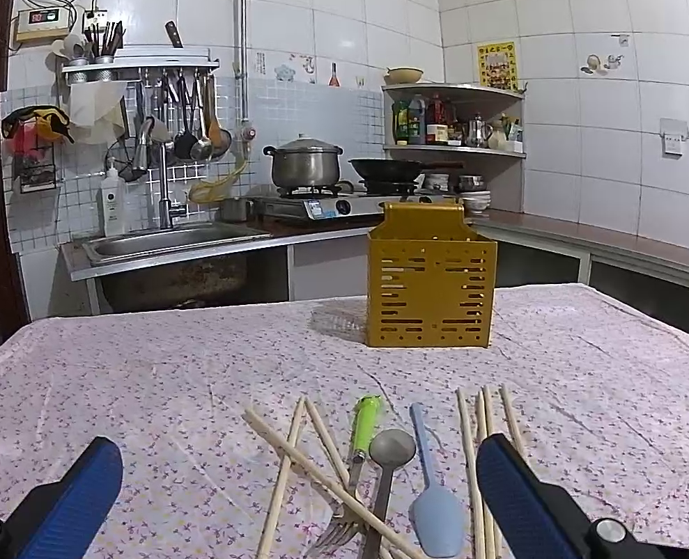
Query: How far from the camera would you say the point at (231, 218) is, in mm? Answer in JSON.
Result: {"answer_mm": 1627}
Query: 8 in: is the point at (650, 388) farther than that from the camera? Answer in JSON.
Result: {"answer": true}
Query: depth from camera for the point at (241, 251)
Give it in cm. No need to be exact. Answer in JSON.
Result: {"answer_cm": 113}
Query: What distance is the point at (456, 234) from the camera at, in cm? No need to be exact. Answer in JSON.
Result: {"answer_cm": 56}
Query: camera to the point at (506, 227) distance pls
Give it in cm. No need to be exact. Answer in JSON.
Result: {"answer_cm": 167}
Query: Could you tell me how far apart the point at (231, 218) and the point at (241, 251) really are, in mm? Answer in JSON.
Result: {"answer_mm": 545}
